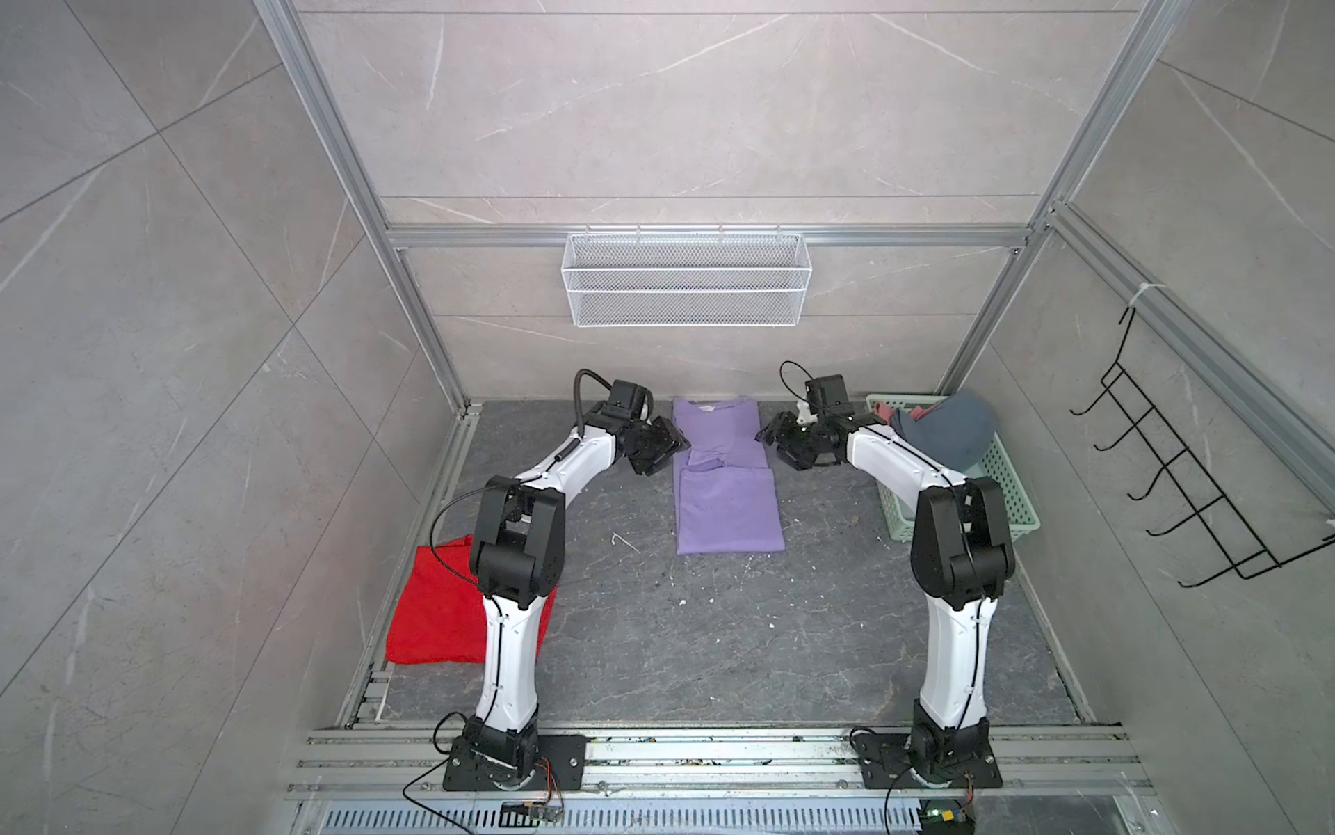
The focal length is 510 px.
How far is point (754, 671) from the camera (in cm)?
84.0
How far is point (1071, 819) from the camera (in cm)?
71.2
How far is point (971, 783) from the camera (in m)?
0.731
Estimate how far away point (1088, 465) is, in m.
0.850
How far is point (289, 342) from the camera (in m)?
0.730
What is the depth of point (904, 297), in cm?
104.9
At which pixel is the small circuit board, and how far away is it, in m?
(512, 813), 0.736 m
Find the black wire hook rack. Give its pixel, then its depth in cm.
(1176, 459), 68.9 cm
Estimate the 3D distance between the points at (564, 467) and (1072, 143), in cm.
96.2
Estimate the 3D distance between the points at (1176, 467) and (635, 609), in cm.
83.6
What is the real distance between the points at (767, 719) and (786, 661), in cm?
9.5
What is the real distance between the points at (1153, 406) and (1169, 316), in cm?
12.7
